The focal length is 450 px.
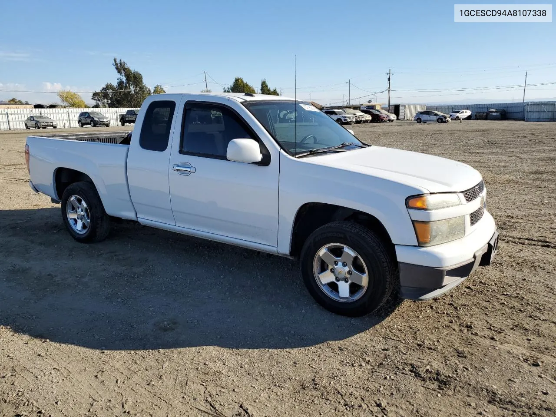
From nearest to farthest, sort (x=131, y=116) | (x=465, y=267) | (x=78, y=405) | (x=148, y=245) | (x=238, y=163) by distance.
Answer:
(x=78, y=405)
(x=465, y=267)
(x=238, y=163)
(x=148, y=245)
(x=131, y=116)

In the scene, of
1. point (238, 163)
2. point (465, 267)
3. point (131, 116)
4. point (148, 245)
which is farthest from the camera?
point (131, 116)

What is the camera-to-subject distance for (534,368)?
3.11m

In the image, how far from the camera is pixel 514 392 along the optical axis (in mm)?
2861

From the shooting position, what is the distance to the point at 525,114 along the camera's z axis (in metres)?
49.1

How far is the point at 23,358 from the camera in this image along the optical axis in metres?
3.36

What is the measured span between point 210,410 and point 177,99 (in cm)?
333

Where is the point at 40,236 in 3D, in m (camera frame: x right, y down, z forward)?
(-3.32, 0.39, 6.29)

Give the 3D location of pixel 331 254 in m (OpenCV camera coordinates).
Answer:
(0.46, 0.39, 3.87)

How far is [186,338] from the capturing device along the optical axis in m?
3.62

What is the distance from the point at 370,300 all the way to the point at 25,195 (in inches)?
319

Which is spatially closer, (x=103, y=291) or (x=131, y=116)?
(x=103, y=291)

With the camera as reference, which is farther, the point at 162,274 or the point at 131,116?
the point at 131,116

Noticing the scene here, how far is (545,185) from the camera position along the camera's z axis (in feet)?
30.8

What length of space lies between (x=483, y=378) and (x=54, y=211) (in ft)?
23.2

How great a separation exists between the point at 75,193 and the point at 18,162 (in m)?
10.6

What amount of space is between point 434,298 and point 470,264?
0.53 metres

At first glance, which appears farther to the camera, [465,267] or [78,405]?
[465,267]

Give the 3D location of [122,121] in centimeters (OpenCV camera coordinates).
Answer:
(-1225, -685, 3538)

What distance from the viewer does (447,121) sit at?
45.6 metres

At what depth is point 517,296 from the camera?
4180mm

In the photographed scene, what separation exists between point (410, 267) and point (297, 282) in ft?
4.83

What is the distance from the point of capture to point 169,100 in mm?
4980
